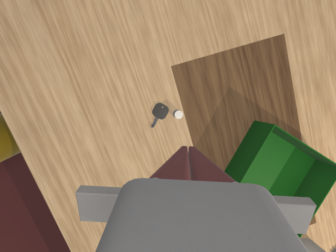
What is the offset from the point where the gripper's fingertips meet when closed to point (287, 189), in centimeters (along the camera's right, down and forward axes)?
(25.4, 11.9, 30.7)

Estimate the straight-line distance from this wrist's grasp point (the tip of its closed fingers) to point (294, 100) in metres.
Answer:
0.384

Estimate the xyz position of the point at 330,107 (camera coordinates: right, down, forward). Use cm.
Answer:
(35.5, -4.1, 43.5)

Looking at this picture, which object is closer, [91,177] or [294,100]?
[91,177]

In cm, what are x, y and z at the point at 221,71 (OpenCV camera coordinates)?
(10.3, -10.6, 38.4)

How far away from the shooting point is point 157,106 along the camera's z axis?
0.371m

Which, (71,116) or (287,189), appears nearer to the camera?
(71,116)

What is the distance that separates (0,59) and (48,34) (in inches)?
3.42

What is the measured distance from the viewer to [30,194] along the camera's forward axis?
1.530 feet

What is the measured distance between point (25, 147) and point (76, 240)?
201mm

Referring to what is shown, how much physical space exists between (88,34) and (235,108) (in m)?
0.302

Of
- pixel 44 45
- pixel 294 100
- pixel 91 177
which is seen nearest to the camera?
pixel 44 45

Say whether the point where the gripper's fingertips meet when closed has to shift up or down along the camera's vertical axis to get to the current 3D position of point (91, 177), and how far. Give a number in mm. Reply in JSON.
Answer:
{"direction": "down", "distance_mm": 76}

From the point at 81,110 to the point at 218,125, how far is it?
0.259m

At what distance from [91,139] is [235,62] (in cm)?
30.9

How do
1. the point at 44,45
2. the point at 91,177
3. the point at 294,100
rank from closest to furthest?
the point at 44,45, the point at 91,177, the point at 294,100

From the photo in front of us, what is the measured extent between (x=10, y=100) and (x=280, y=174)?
541mm

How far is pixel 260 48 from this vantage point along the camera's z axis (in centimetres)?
39.0

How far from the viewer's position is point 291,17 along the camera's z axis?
0.391 m

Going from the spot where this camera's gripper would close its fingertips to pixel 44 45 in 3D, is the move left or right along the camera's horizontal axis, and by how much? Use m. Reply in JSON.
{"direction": "left", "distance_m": 0.217}

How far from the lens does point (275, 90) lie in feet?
1.337

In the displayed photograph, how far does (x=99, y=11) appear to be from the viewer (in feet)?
1.102

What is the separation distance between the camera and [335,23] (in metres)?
0.408

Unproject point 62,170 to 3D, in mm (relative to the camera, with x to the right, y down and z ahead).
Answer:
(-192, 81, 364)

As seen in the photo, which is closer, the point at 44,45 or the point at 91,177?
the point at 44,45

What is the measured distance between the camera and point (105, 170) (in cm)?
37.7

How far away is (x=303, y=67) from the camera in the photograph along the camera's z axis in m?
0.411
